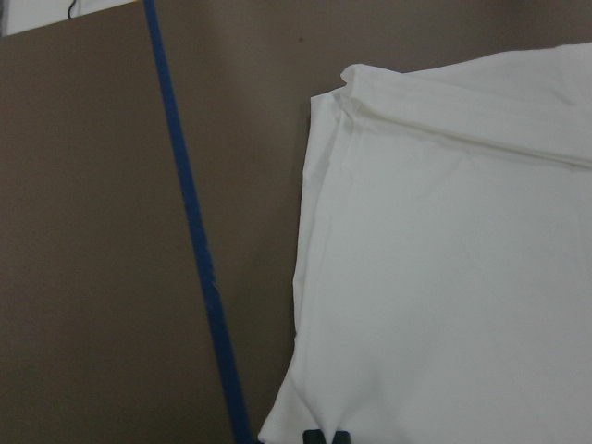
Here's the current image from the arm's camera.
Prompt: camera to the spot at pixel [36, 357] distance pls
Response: 0.253 metres.

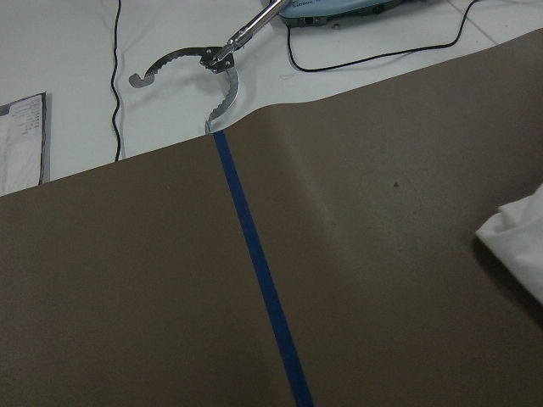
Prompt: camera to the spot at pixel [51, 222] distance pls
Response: 0.331 metres.

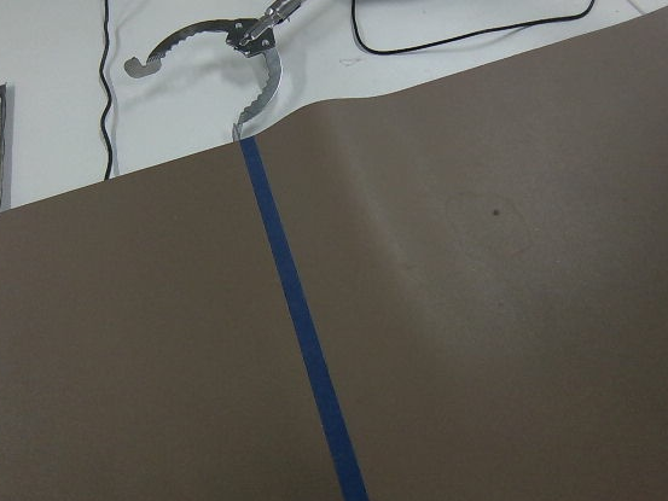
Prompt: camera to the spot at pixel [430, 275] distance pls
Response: 0.296 metres.

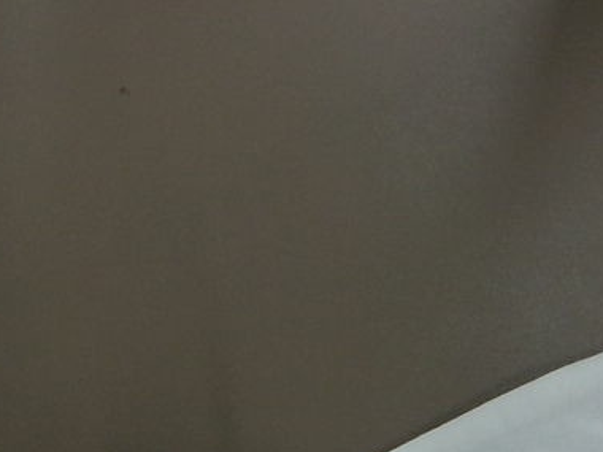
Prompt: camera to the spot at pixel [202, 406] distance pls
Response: 0.259 metres.

